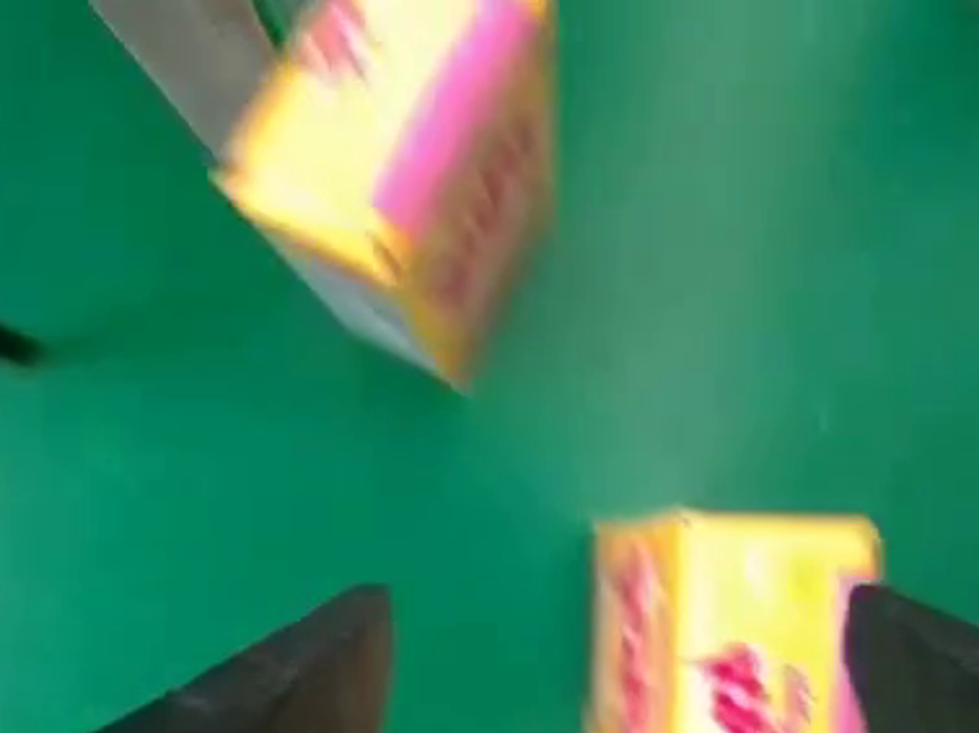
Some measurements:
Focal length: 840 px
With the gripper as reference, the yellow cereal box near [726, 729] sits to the right.
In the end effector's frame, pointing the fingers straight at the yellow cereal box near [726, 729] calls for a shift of 2.4 cm right and 4.3 cm down.
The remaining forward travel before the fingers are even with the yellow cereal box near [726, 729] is 3.5 cm.
